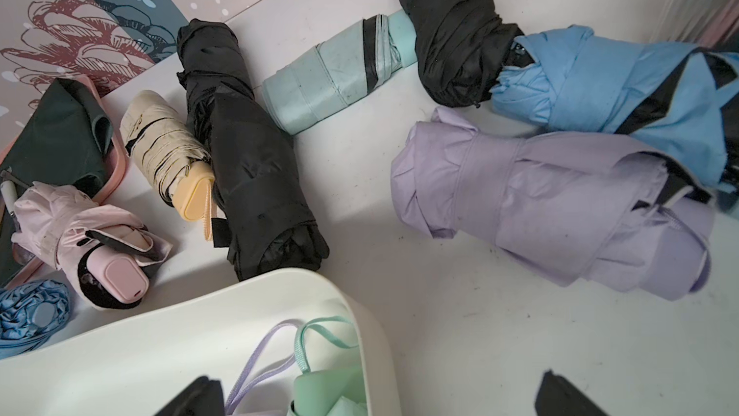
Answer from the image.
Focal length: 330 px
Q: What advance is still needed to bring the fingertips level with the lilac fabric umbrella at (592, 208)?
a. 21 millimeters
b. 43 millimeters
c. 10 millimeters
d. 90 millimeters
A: d
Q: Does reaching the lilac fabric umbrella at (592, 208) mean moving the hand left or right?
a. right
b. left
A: a
